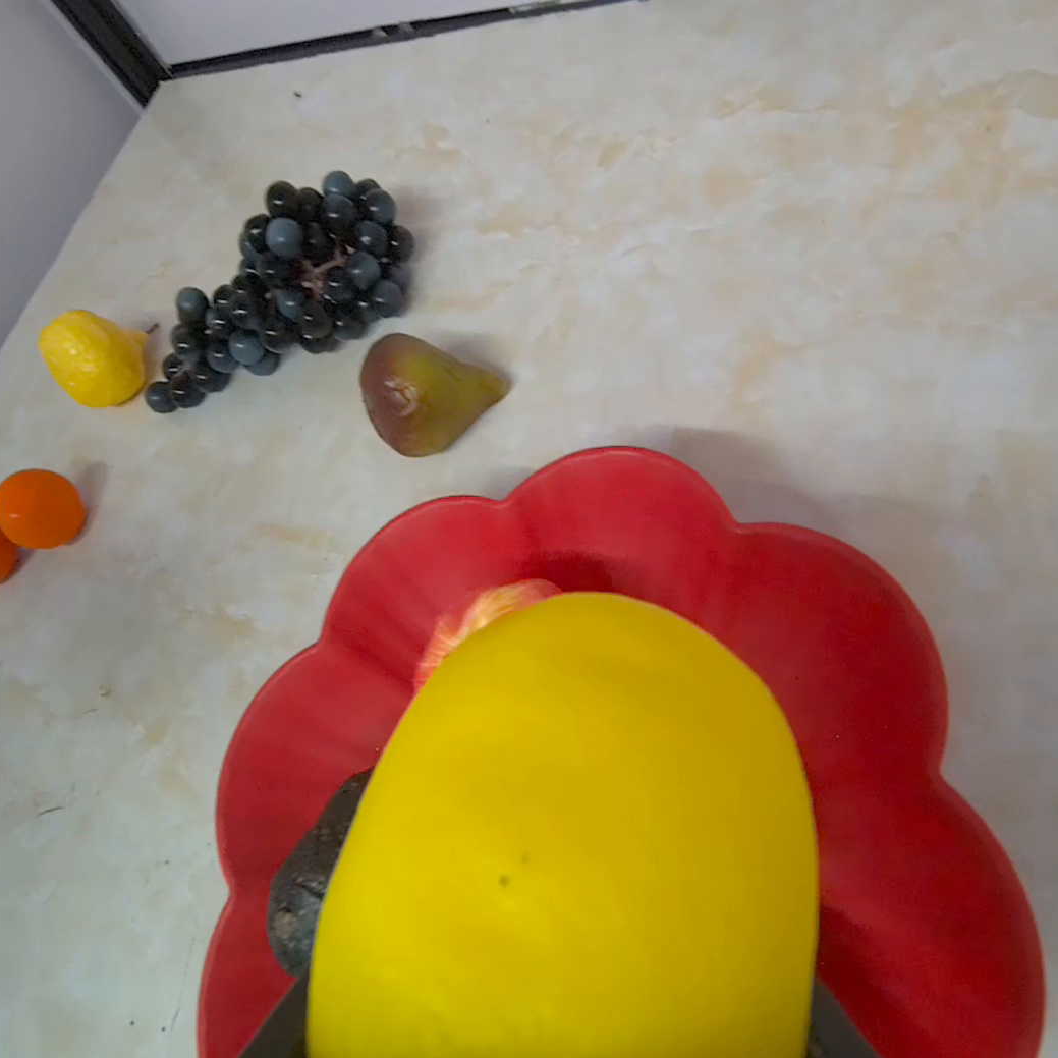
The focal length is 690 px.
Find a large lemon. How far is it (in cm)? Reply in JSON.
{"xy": [569, 935], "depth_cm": 6.8}
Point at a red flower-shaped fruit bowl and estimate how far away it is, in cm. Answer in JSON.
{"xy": [929, 948], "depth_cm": 18.3}
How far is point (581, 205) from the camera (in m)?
0.37
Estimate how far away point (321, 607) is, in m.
0.34
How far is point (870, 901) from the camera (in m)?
0.20
